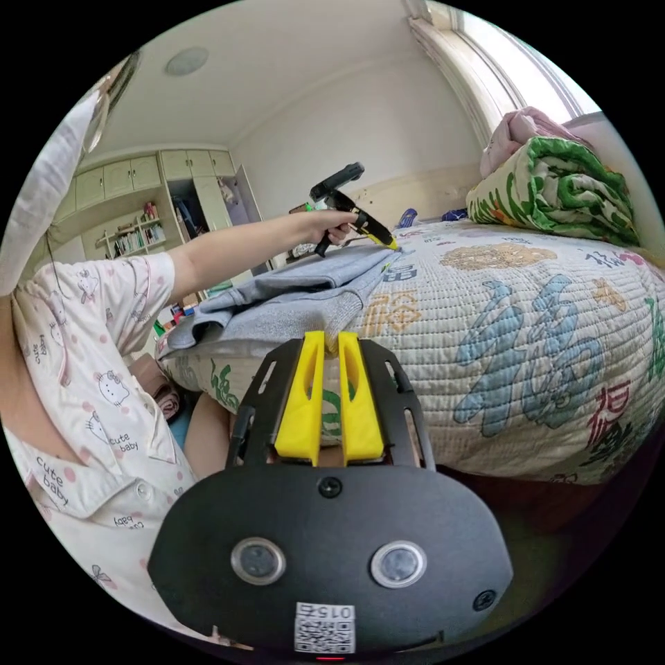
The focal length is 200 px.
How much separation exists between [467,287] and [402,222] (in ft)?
8.694

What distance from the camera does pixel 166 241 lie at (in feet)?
7.718

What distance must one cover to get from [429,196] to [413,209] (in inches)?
11.73

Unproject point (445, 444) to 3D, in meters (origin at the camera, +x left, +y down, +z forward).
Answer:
(-0.131, 0.119, 0.180)

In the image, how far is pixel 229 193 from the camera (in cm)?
296.9

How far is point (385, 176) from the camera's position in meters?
2.139

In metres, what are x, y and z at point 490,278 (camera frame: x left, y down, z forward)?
(-0.215, -0.080, 0.204)

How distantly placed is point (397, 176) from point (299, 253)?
5.857 ft

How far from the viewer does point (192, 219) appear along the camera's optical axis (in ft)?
8.038

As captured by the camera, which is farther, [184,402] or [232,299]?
[184,402]

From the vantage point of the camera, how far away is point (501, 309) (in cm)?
16.5

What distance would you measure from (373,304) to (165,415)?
77.9cm

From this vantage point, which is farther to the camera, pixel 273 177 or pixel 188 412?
pixel 273 177

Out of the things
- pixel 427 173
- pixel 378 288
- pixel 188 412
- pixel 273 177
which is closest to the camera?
pixel 378 288

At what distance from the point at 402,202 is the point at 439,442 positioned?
2.975 metres

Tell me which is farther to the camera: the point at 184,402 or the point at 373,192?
the point at 373,192

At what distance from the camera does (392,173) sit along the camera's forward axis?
6.812ft

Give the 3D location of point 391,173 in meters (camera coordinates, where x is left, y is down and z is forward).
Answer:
(-0.847, -2.286, 2.084)

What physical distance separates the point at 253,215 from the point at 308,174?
1383mm

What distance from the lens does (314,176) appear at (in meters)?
2.495

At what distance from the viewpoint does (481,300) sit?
0.190 meters

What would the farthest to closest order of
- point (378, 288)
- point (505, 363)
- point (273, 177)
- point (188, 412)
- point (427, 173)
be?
point (273, 177) → point (427, 173) → point (188, 412) → point (378, 288) → point (505, 363)

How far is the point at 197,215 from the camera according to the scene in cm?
250.0
